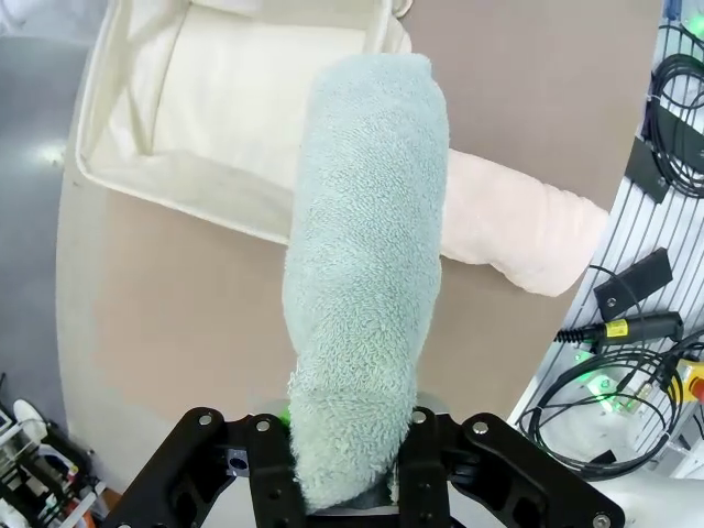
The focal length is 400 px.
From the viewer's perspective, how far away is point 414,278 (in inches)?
4.94

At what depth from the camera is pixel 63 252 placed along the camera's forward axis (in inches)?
60.78

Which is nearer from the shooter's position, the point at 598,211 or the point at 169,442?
the point at 169,442

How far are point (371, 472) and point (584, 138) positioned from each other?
0.415 metres

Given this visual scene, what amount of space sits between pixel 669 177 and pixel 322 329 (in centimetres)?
63.2

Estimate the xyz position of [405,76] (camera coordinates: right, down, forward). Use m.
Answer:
(0.022, -0.078, 0.147)

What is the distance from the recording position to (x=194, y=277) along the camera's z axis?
47.1 centimetres

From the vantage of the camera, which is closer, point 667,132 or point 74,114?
point 667,132

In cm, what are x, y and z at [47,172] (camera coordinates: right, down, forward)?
(-142.5, -45.5, 145.3)

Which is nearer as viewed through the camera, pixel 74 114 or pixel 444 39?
pixel 444 39

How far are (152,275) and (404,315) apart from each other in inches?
17.92

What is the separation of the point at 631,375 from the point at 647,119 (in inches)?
16.17

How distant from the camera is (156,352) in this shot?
514 millimetres

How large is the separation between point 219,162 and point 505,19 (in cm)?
35.0

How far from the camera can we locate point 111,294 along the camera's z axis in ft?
1.639

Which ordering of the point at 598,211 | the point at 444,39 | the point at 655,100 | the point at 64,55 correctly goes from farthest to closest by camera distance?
1. the point at 64,55
2. the point at 655,100
3. the point at 444,39
4. the point at 598,211

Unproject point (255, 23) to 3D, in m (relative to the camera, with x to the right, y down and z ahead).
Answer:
(-0.103, -0.267, 0.369)

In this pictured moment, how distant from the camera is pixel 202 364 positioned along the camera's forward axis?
506mm

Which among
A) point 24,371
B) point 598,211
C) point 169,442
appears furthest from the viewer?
point 24,371

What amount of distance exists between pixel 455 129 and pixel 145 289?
433 mm

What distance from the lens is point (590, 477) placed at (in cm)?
39.6

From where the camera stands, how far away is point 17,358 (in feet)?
6.148

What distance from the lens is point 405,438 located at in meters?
0.100
